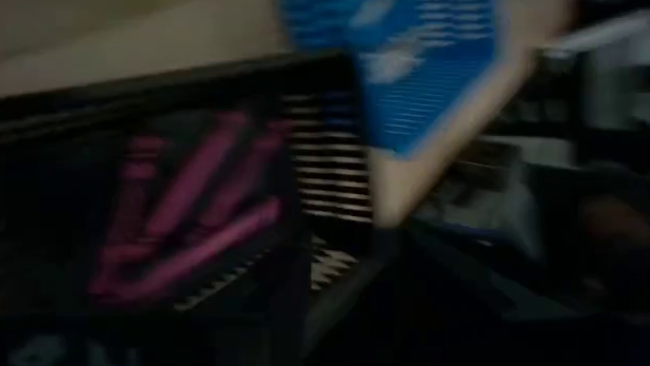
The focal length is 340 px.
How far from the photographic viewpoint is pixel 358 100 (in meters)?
0.175

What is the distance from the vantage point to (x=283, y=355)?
68 millimetres

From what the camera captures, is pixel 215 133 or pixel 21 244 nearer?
pixel 21 244

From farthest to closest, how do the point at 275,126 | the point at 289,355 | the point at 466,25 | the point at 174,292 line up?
the point at 466,25, the point at 275,126, the point at 174,292, the point at 289,355

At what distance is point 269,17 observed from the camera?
7.19 inches

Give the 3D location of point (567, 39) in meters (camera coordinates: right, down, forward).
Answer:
(0.376, -0.222, 0.521)

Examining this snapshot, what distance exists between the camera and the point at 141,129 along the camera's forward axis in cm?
14.8

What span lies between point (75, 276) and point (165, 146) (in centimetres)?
6.5

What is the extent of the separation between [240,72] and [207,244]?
0.097m

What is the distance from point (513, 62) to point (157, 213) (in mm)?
429

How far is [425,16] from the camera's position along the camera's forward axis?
0.872 ft

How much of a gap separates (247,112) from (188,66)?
36mm

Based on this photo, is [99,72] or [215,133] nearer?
[99,72]

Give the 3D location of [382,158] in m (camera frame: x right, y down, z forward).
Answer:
(0.045, -0.019, 0.267)

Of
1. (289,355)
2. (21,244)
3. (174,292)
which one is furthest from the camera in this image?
(174,292)

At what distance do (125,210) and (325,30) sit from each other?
0.130 meters

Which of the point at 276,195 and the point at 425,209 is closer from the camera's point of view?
the point at 276,195

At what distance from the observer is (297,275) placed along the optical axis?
7.9 cm

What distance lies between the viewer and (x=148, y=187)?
15.4 cm

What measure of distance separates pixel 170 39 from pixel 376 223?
5.42 inches

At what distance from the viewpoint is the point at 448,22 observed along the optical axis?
0.262m

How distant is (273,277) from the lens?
7.0 centimetres

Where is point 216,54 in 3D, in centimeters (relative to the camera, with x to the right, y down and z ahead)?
(-5.3, -6.3, 16.7)
